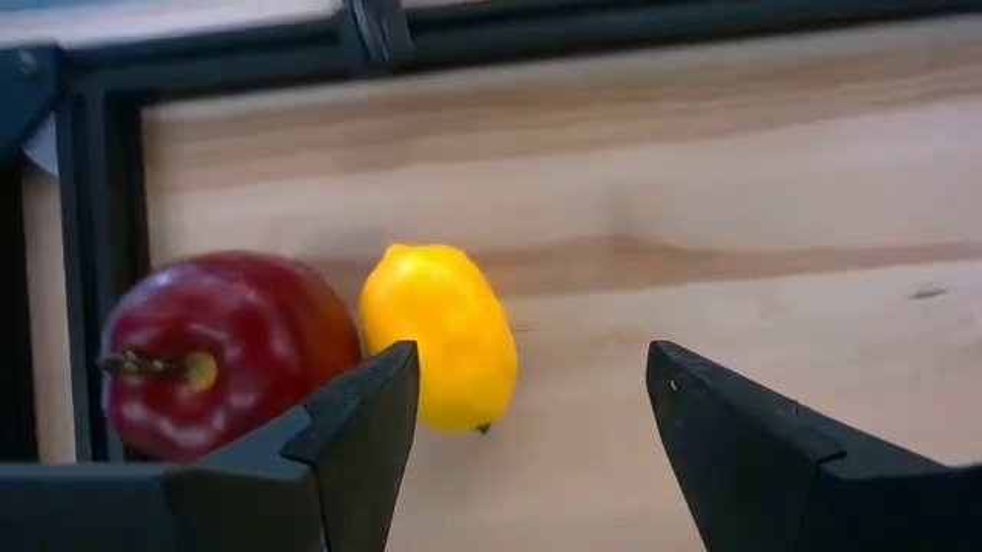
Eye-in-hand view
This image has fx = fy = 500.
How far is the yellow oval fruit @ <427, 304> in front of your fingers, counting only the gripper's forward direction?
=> 0.052 m forward.
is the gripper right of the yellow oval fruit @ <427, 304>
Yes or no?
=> Yes.
